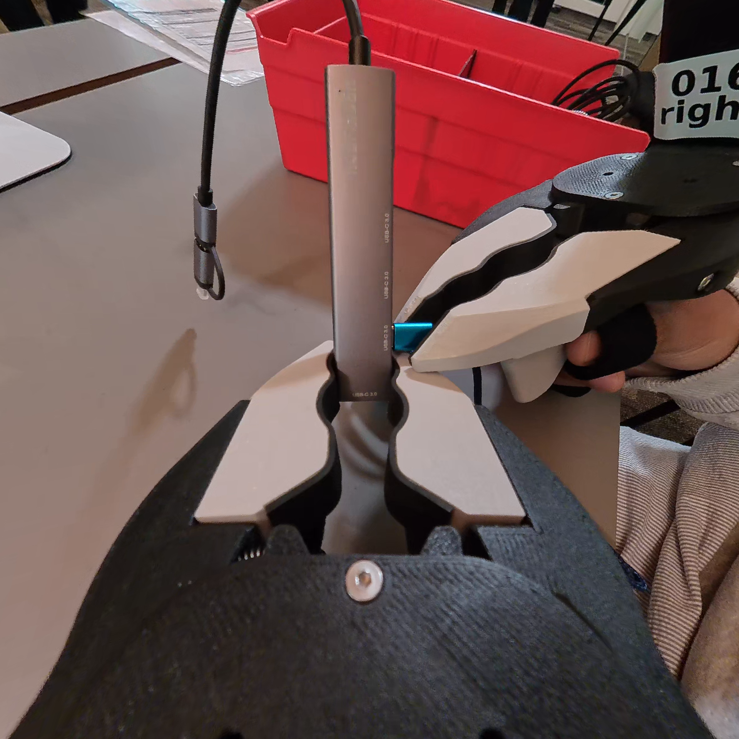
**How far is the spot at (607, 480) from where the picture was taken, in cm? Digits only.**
18.5

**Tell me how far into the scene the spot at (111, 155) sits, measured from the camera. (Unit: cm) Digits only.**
28.2

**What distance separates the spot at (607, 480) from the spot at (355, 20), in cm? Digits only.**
24.3

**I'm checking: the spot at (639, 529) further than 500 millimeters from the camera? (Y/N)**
N

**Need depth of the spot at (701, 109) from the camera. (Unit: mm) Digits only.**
121

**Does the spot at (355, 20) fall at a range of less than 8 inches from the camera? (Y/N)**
Y

